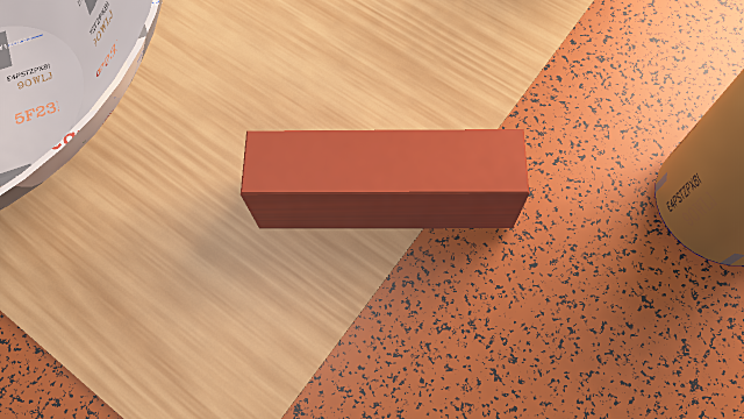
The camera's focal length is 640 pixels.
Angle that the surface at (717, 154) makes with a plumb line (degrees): 0
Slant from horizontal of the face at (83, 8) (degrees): 46
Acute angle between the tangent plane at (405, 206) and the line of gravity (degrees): 0
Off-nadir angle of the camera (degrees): 22
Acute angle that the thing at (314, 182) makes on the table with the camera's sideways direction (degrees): 1
